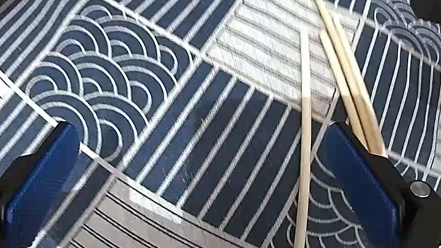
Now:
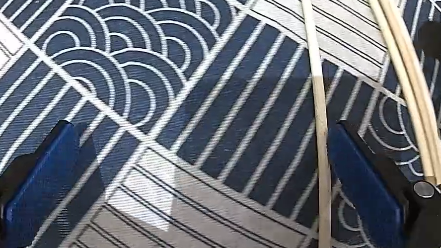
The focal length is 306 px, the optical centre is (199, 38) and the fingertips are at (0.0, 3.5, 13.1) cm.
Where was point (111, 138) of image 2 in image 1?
[87, 170]
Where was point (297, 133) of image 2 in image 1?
[247, 166]
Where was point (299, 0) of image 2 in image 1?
[252, 44]
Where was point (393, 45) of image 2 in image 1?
[343, 82]
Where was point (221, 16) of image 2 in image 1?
[179, 63]
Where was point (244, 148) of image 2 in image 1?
[199, 179]
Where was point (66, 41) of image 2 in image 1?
[46, 86]
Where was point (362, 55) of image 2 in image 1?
[312, 93]
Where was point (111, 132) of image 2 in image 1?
[86, 165]
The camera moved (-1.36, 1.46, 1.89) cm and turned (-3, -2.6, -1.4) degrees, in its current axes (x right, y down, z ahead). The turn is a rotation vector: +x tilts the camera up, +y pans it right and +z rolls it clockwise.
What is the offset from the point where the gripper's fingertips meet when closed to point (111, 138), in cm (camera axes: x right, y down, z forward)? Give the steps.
In image 1: (87, 170)
Lens distortion: too large to triangulate
Depth by eye ~ 11.5 cm
Right of the camera ~ -3.5 cm
Down from the camera ~ 4.0 cm
From the fingertips = (right, down, depth) - fingertips = (-3.5, 4.0, 11.5) - (0.0, 3.5, 13.1) = (-3.5, 0.5, -1.6) cm
If I closed now, would that point be between the fingertips? maybe
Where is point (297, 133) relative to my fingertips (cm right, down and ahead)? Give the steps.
In image 1: (247, 166)
Lens distortion: too large to triangulate
Depth by eye ~ 11.7 cm
Right of the camera ~ 4.0 cm
Down from the camera ~ 3.9 cm
From the fingertips = (right, down, depth) - fingertips = (4.0, 3.9, 11.7) - (0.0, 3.5, 13.1) = (4.0, 0.4, -1.4) cm
If I closed now, would that point be between the fingertips? maybe
